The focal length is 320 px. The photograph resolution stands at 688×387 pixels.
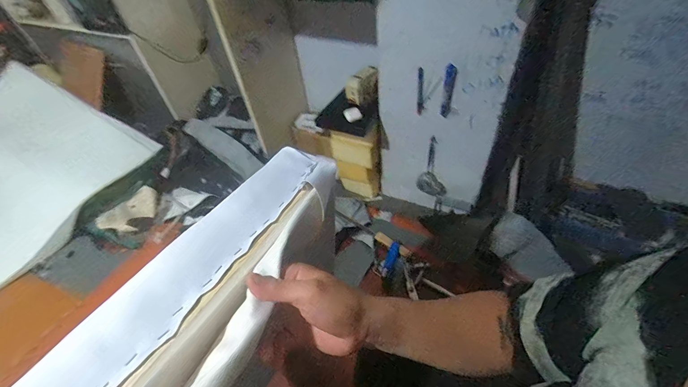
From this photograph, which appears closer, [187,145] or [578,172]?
[578,172]

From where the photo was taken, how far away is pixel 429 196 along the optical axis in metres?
1.06

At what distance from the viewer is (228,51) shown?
3.130 ft

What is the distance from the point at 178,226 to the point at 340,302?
1.01 meters

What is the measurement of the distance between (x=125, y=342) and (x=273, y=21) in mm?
1008

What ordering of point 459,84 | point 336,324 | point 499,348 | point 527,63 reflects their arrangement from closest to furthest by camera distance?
point 336,324
point 499,348
point 527,63
point 459,84

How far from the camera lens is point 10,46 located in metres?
1.76

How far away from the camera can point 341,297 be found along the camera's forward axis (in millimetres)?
309

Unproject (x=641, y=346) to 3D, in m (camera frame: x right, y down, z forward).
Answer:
(0.201, 0.103, 0.216)

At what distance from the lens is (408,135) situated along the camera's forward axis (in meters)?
0.94

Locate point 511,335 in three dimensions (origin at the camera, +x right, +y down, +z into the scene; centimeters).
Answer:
(18.9, 16.0, 36.3)

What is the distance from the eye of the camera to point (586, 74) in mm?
668

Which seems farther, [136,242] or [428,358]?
[136,242]

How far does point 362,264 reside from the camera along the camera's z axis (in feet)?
3.08

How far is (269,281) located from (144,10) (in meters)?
1.29

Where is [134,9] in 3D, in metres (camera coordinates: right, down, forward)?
(-0.731, -0.643, 1.119)

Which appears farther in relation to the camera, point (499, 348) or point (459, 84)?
point (459, 84)

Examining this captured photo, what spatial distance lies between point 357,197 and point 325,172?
2.236 ft

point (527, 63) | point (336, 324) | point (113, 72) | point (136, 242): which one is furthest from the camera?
point (113, 72)

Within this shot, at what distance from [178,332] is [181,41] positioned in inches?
52.04

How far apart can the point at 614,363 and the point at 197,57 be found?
1.51 meters

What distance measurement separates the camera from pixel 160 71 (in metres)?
1.26

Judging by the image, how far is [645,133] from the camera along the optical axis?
0.73m
